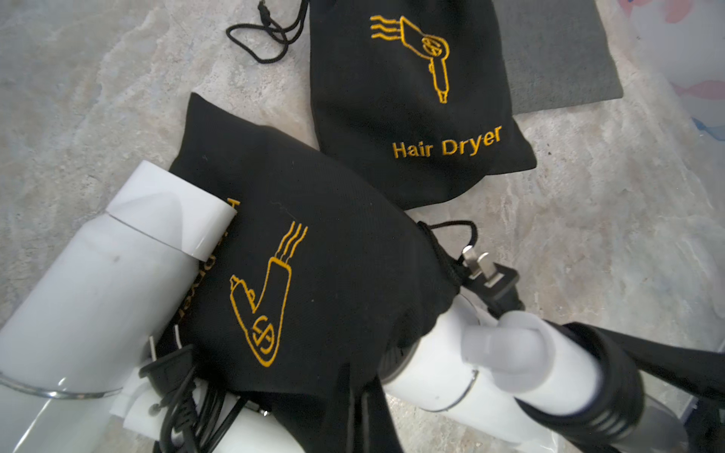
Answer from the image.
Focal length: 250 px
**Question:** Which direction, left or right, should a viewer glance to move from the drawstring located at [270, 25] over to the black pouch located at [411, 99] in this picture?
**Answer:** right

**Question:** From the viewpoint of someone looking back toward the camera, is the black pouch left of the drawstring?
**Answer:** yes

